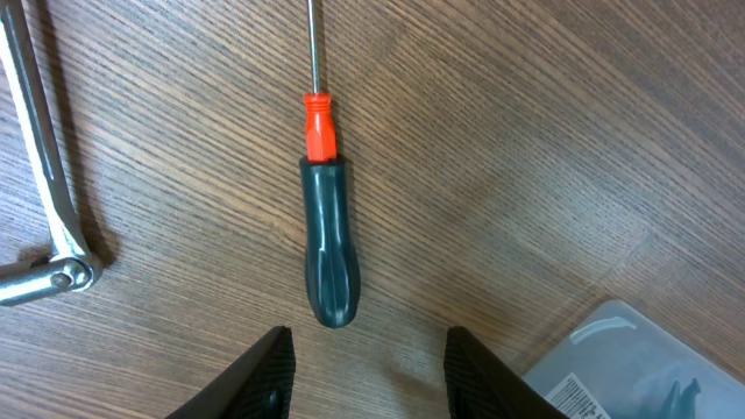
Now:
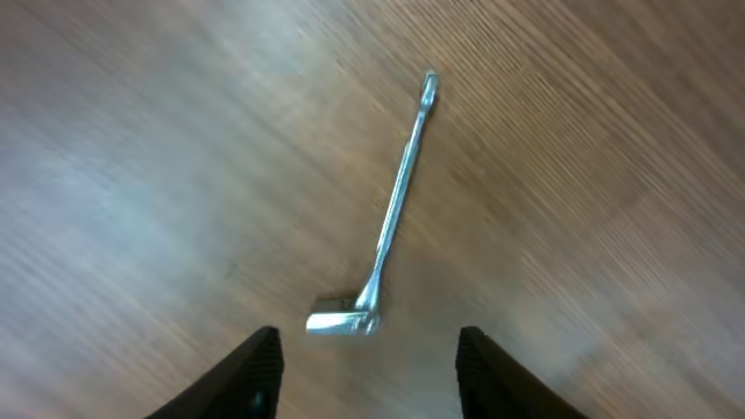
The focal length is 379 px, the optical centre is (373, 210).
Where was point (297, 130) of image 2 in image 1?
out of view
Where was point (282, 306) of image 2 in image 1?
out of view
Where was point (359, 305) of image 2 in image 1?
[58, 258]
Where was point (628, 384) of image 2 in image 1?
[453, 279]
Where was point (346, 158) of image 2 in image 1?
out of view
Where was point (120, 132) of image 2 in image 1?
out of view
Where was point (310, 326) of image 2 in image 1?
out of view
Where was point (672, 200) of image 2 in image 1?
[449, 38]
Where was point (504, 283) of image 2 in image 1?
[259, 191]
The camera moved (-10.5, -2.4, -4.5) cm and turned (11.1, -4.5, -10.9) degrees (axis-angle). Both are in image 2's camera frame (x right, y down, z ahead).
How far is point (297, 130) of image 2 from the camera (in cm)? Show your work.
In image 1: out of view, so can't triangulate
Estimated depth ≈ 18.3 cm
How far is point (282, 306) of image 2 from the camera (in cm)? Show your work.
In image 1: out of view, so can't triangulate
Estimated depth ≈ 20.3 cm
